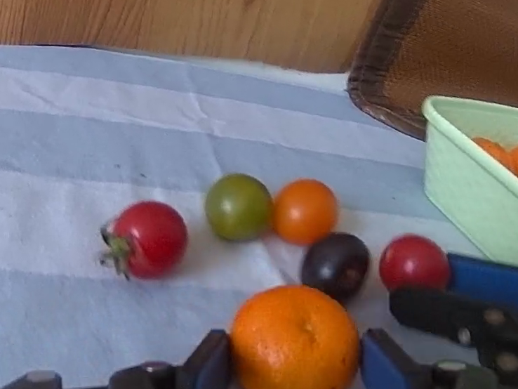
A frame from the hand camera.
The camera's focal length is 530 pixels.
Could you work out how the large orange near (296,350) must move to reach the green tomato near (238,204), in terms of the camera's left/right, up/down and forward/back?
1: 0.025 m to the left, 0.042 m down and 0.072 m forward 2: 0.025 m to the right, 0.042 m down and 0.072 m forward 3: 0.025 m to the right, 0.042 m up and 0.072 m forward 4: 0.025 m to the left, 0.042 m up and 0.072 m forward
4
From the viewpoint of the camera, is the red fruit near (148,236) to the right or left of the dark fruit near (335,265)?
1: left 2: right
1
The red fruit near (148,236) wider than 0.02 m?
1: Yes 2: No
1
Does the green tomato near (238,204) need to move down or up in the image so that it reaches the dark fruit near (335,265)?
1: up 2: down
2
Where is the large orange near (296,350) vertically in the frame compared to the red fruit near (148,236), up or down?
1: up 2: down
2
